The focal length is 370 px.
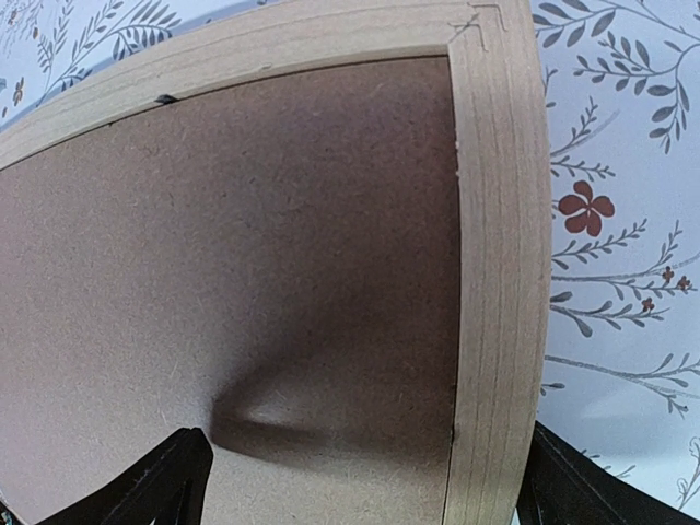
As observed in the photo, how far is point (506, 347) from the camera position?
0.081 metres

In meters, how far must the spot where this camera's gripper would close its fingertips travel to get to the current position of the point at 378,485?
0.018

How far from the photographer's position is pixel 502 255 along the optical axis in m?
0.079

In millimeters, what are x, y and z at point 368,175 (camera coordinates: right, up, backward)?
(4, 21, -90)

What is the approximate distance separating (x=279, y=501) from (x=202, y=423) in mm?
38

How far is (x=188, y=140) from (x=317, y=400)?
3.40 inches

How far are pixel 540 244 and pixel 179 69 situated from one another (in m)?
0.114

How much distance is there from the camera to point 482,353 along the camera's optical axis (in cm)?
8.2

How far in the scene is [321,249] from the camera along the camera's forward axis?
9.5 centimetres

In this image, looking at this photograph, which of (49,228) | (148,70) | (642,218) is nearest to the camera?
(642,218)

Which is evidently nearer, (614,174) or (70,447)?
(614,174)

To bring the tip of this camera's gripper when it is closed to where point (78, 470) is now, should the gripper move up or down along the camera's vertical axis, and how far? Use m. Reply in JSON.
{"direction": "down", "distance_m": 0.070}

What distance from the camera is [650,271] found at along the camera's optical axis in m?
0.078

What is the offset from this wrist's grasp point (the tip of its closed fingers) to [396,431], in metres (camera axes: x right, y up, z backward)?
(0.011, 0.005, -0.002)

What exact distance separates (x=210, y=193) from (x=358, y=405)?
0.241ft

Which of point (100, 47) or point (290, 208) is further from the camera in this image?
point (100, 47)

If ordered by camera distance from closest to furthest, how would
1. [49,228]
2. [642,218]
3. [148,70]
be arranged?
[642,218] → [148,70] → [49,228]

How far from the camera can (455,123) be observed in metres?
0.080

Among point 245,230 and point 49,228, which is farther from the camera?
point 49,228

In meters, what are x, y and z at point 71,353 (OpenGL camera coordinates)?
(-0.131, -0.044, -0.136)

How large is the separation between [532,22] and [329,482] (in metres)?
0.141

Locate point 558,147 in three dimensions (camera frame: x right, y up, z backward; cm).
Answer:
(5.2, 2.9, -8.2)

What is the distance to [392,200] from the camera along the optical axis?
0.293ft

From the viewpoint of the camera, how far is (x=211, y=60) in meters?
0.095

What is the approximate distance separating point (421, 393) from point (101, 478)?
0.177 m

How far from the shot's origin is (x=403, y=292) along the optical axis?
0.091m

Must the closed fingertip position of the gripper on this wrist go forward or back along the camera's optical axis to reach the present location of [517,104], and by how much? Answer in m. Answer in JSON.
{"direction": "back", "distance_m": 0.019}
